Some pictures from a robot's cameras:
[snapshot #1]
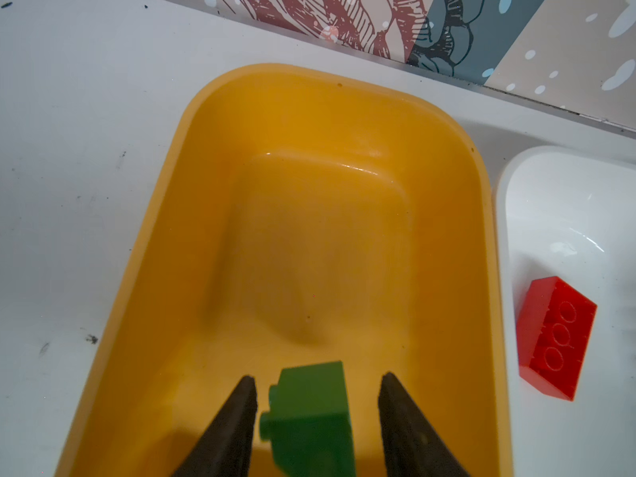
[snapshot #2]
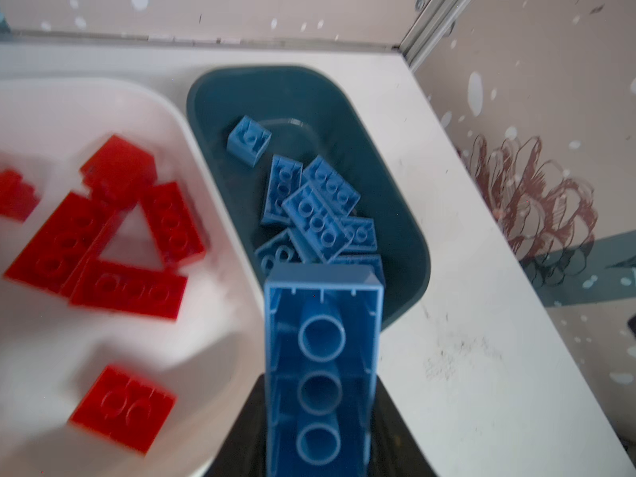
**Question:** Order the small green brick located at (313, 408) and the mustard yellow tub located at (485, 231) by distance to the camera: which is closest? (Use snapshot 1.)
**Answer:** small green brick

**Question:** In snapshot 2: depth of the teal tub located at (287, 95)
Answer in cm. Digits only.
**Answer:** 28.5

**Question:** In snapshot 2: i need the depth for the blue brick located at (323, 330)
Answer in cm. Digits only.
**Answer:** 7.8

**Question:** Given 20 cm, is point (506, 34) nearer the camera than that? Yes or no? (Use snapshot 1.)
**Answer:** No

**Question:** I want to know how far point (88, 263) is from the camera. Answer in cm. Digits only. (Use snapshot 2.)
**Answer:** 18.0

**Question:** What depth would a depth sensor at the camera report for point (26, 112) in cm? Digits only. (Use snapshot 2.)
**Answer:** 17.6

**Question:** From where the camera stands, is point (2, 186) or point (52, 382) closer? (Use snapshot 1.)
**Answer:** point (52, 382)

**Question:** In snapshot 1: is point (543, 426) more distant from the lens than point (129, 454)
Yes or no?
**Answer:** Yes

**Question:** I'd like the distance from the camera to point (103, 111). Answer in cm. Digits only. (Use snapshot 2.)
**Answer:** 19.8

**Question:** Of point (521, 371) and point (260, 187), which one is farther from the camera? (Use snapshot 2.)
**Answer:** point (521, 371)

